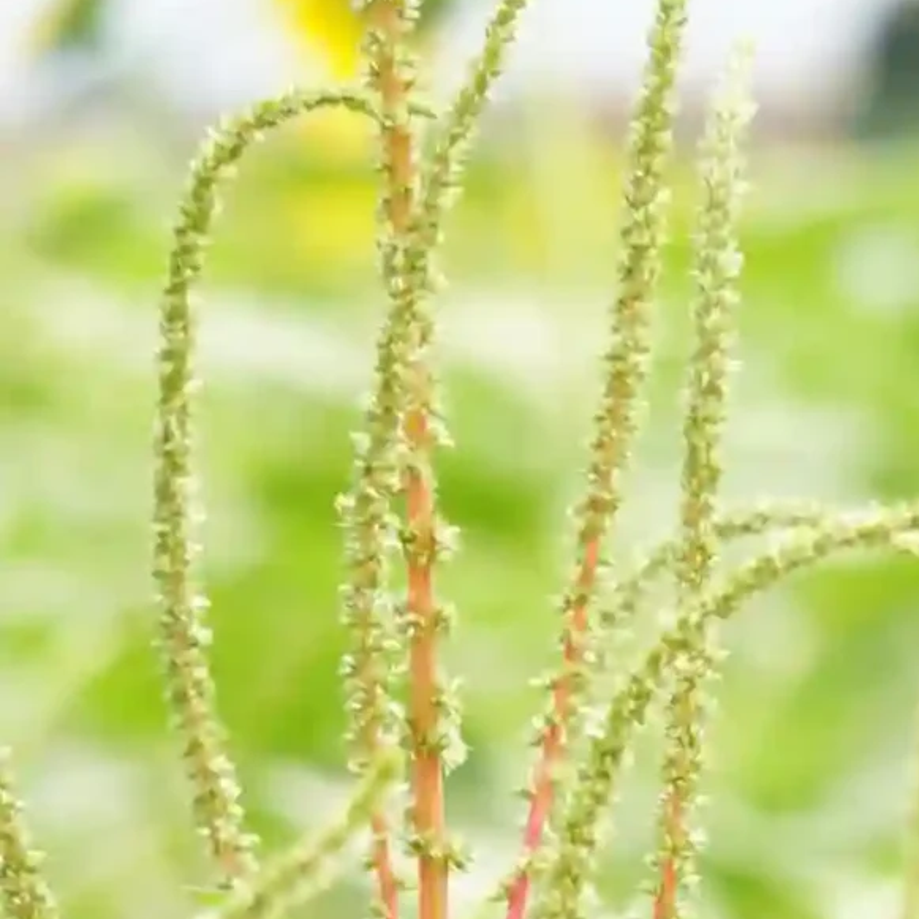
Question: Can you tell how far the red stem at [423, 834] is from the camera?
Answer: 36.0 inches.

